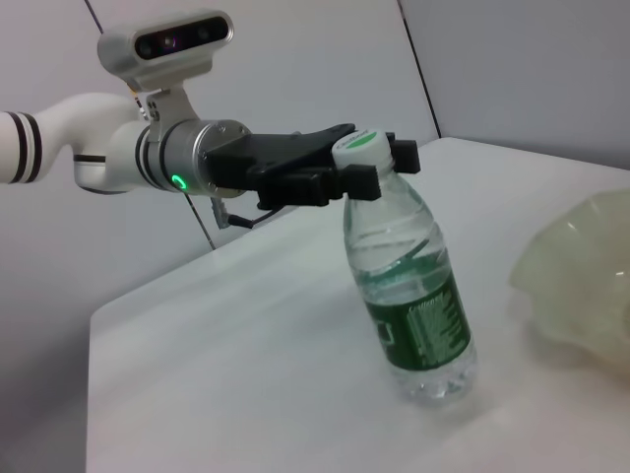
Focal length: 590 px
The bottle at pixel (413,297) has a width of 6.0 cm.
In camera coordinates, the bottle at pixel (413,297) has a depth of 36.4 cm.
